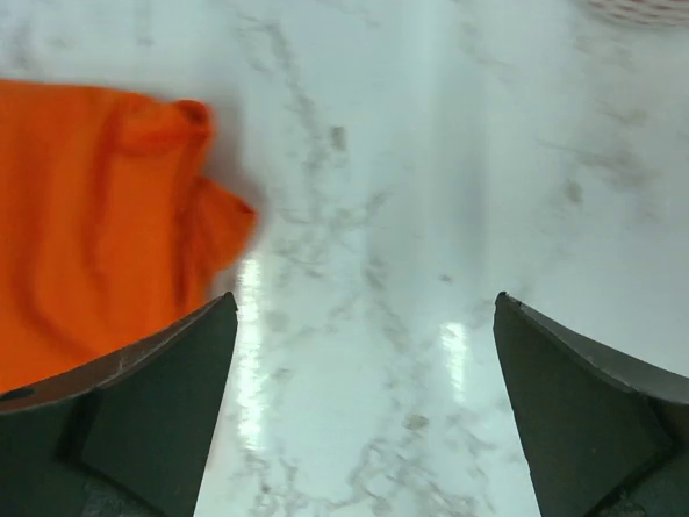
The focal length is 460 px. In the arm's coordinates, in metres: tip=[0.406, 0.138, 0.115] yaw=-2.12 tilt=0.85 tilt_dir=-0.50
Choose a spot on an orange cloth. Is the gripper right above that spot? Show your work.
Orange cloth: at (117, 237)
Going straight down, the gripper lands at: (376, 278)
Gap right in the picture ≈ -0.125 m
Gap up in the picture ≈ 0.023 m
Picture right, in the arm's axes = (cos(yaw), sin(yaw)) = (cos(-2.12), sin(-2.12)) = (-0.522, -0.853)
Picture up, in the arm's axes = (-sin(yaw), cos(yaw)) = (0.853, -0.522)
Move = gap right × picture right + gap up × picture up = -0.125 × (-0.522, -0.853) + 0.023 × (0.853, -0.522) = (0.085, 0.095) m
Target = tip + move = (0.406, 0.138) + (0.085, 0.095) = (0.491, 0.233) m
Length of the move = √(0.085² + 0.095²) = 0.127 m
Lined up (within 0.02 m)? 0.127 ≥ 0.02, so no
